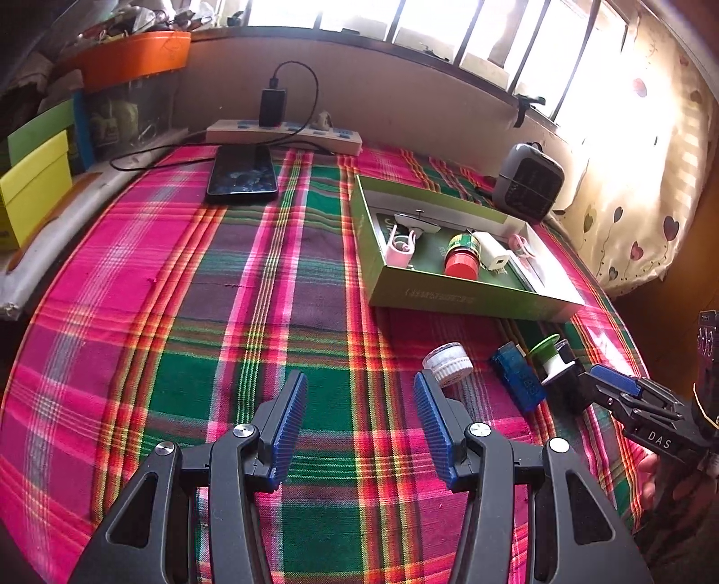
What's the distance from my viewpoint to the small white cap located at <448, 363>? Answer: About 14.9cm.
From the camera, how far is the point at <166, 255>? Answer: About 17.9cm.
distance from the point at <525, 395> to the small white cap located at <448, 363>? Answer: About 7.4cm.
Work out how far the plaid cloth located at <224, 315> is from the camera's viewpoint. Answer: About 16.2cm.
How much distance separates the camera from the point at <435, 342>? Answer: About 18.9cm.
